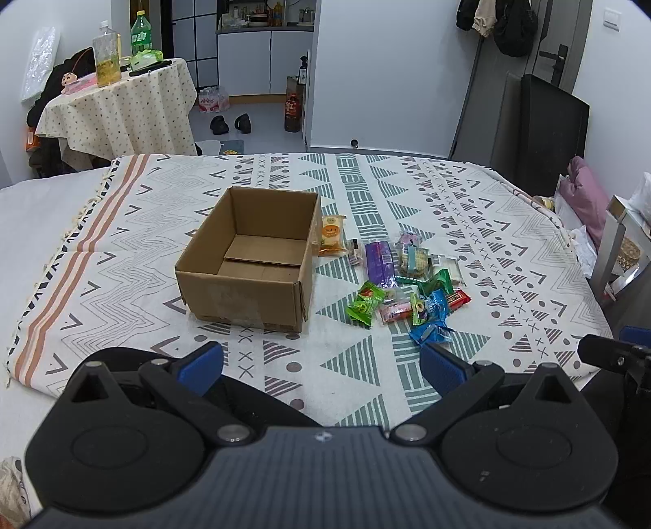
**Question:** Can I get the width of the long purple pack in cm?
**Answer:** 4.1 cm.

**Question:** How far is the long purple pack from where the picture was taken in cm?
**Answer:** 49.1 cm.

